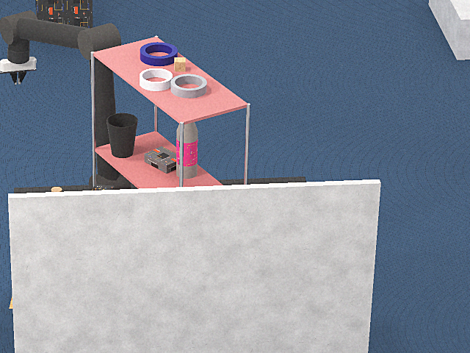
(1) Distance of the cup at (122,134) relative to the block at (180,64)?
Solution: 0.30 m
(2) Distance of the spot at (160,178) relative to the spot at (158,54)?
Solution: 0.35 m
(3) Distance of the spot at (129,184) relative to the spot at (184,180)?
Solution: 0.41 m
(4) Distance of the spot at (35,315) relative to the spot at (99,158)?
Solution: 0.85 m
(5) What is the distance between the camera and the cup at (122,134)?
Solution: 5.13 m
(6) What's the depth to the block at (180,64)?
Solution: 4.97 m
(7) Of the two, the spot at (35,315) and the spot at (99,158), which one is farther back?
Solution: the spot at (99,158)
